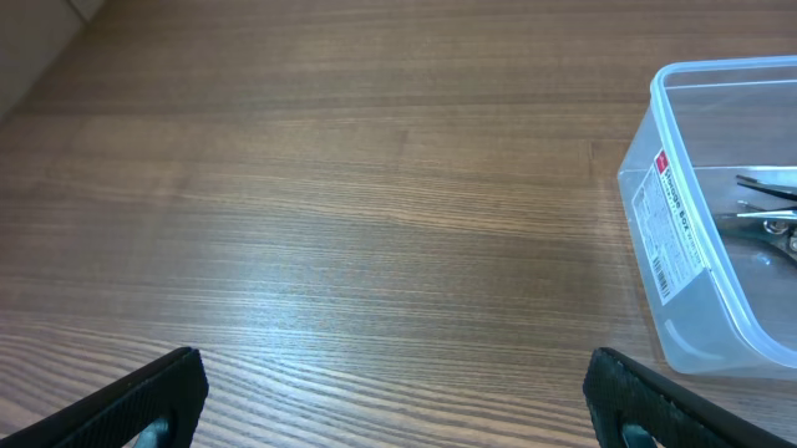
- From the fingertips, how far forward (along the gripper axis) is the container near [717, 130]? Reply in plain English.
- The gripper's remaining advance to be level with the container is 223 mm.
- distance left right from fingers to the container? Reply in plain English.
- With respect to the gripper tips, the lateral displacement of the container is 232 mm to the right.
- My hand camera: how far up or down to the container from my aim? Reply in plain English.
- In the wrist view, the vertical jog that puts the tool tip in line with the container is 6 mm up.
